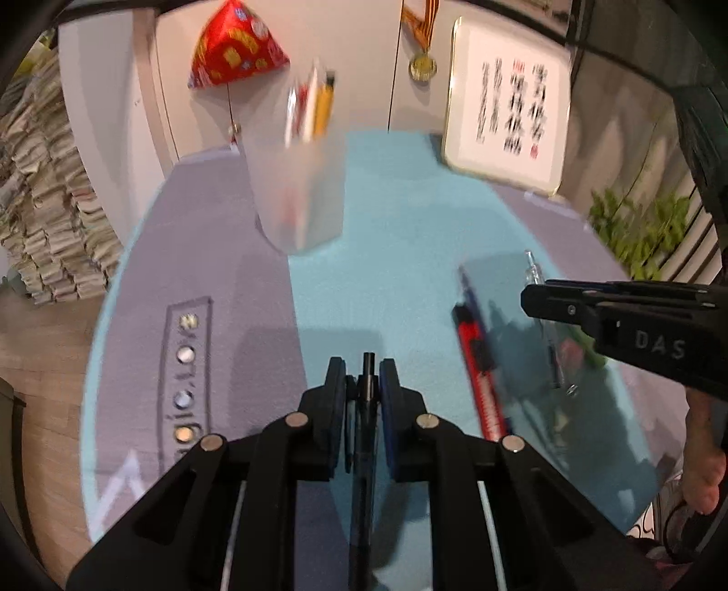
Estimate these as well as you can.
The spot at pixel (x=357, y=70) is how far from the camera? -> 45 centimetres
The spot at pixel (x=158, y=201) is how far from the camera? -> 26 centimetres
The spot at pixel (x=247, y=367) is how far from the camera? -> 16 centimetres
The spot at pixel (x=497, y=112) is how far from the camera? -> 29 centimetres
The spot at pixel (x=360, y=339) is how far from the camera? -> 18 centimetres
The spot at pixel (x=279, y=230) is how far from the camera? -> 20 centimetres
